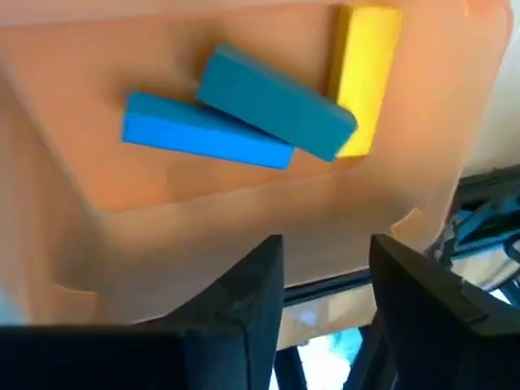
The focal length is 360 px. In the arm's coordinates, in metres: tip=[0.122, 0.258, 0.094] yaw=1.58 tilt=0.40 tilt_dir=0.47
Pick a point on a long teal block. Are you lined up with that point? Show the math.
Long teal block: pixel (246, 89)
Spot straight below the gripper: (290, 127)
Error right in the image ≈ -0.018 m
Error up in the image ≈ 0.018 m
Image right, in the arm's axes = (cos(yaw), sin(yaw)) = (cos(1.58), sin(1.58)) = (-0.009, 1.000)
Image up, in the arm's axes = (-sin(yaw), cos(yaw)) = (-1.000, -0.009)
Move = error right × image right + error up × image up = -0.018 × (-0.009, 1.000) + 0.018 × (-1.000, -0.009) = (-0.018, -0.018) m
Target = tip + move = (0.122, 0.258) + (-0.018, -0.018) = (0.104, 0.240) m
Distance to move = √((-0.018)² + (-0.018)²) = 0.025 m
Lined up (within 0.02 m)? 0.025 ≥ 0.02, so no
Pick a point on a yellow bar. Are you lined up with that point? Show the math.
Yellow bar: pixel (368, 22)
Spot straight below the gripper: (290, 127)
Error right in the image ≈ 0.037 m
Error up in the image ≈ 0.039 m
Image right, in the arm's axes = (cos(yaw), sin(yaw)) = (cos(1.58), sin(1.58)) = (-0.009, 1.000)
Image up, in the arm's axes = (-sin(yaw), cos(yaw)) = (-1.000, -0.009)
Move = error right × image right + error up × image up = 0.037 × (-0.009, 1.000) + 0.039 × (-1.000, -0.009) = (-0.039, 0.037) m
Target = tip + move = (0.122, 0.258) + (-0.039, 0.037) = (0.083, 0.295) m
Distance to move = √((-0.039)² + 0.037²) = 0.054 m
Lined up (within 0.02 m)? 0.054 ≥ 0.02, so no
